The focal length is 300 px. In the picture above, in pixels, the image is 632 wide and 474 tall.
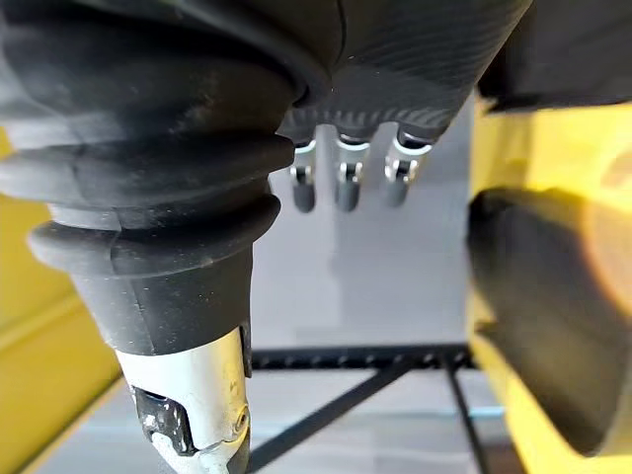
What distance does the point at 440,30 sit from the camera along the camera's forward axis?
6.4 cm

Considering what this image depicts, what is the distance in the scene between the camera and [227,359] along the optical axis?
8.5 centimetres

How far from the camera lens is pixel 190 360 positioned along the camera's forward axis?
0.079 meters

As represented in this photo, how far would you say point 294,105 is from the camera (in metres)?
0.070

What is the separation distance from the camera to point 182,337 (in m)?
0.075

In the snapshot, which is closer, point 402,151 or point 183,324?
point 183,324

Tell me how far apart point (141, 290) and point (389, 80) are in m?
0.082

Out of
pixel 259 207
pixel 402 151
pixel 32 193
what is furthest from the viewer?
pixel 402 151

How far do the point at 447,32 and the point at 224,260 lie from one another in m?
0.071

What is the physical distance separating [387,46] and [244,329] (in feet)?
0.264

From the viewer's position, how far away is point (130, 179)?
0.049 m

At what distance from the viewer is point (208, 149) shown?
0.053 meters

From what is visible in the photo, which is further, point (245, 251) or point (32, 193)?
point (245, 251)

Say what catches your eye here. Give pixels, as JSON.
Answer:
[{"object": "dark housing", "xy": [553, 317]}]

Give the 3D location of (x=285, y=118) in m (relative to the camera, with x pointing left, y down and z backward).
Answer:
(0.008, -0.047, -0.108)

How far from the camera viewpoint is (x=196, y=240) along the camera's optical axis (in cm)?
6.1

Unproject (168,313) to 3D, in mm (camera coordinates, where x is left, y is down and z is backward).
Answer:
(33, 15, -71)

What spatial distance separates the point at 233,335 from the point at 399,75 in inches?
3.27
